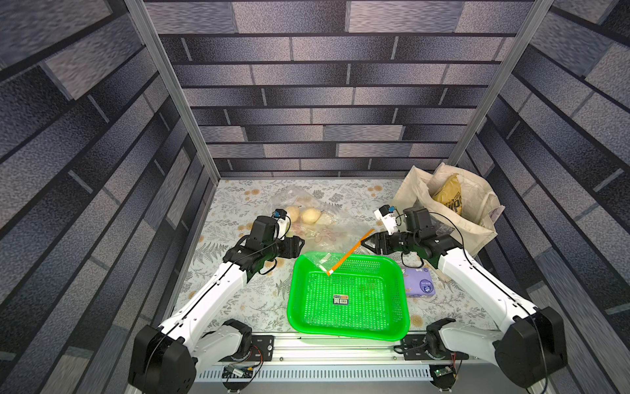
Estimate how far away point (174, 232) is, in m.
0.917
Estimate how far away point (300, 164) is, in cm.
121.0
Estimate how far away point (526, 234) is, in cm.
76.9
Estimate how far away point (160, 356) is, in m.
0.386
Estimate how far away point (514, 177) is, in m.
0.817
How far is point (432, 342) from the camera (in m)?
0.661
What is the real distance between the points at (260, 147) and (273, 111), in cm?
20.1
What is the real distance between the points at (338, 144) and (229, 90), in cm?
50.9
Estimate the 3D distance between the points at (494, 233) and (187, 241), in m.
1.117
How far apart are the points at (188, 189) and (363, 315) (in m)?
0.861
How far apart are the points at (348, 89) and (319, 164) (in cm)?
39.3
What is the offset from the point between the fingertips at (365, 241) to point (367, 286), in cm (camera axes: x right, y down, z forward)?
2.0, 17.9, 7.5
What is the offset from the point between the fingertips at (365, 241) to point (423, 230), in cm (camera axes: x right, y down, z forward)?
12.1, -5.9, -16.9
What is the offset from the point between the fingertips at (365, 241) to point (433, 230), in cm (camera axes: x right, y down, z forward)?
15.0, -6.0, -16.3
